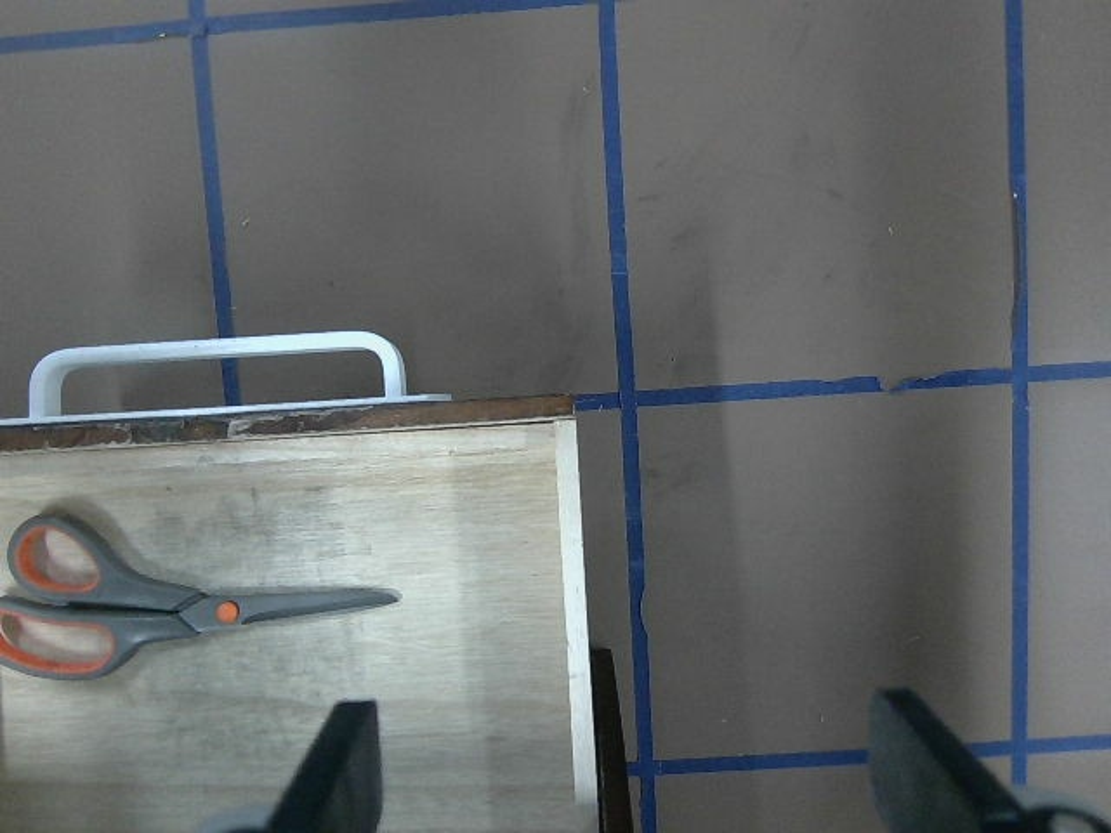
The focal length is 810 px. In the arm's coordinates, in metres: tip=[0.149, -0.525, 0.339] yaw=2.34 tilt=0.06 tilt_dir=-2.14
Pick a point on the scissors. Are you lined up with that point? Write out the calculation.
Scissors: pixel (101, 611)
Going straight down, the gripper lands at: (592, 489)
Error right in the picture ≈ -0.241 m
Error up in the picture ≈ -0.039 m
Picture right, in the arm's axes = (cos(yaw), sin(yaw)) = (cos(2.34), sin(2.34)) = (-0.696, 0.718)
Picture up, in the arm's axes = (-sin(yaw), cos(yaw)) = (-0.718, -0.696)
Move = error right * picture right + error up * picture up = -0.241 * (-0.696, 0.718) + (-0.039) * (-0.718, -0.696) = (0.196, -0.146) m
Target = tip + move = (0.149, -0.525) + (0.196, -0.146) = (0.345, -0.671) m
Distance to move = sqrt(0.196^2 + (-0.146)^2) = 0.244 m
Lined up (within 0.02 m)? 0.244 >= 0.02, so no
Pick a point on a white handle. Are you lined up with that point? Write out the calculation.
White handle: pixel (44, 398)
Going straight down, the gripper lands at: (592, 489)
Error right in the picture ≈ -0.248 m
Error up in the picture ≈ 0.066 m
Picture right, in the arm's axes = (cos(yaw), sin(yaw)) = (cos(2.34), sin(2.34)) = (-0.696, 0.718)
Picture up, in the arm's axes = (-sin(yaw), cos(yaw)) = (-0.718, -0.696)
Move = error right * picture right + error up * picture up = -0.248 * (-0.696, 0.718) + 0.066 * (-0.718, -0.696) = (0.125, -0.224) m
Target = tip + move = (0.149, -0.525) + (0.125, -0.224) = (0.274, -0.749) m
Distance to move = sqrt(0.125^2 + (-0.224)^2) = 0.257 m
Lined up (within 0.02 m)? 0.257 >= 0.02, so no
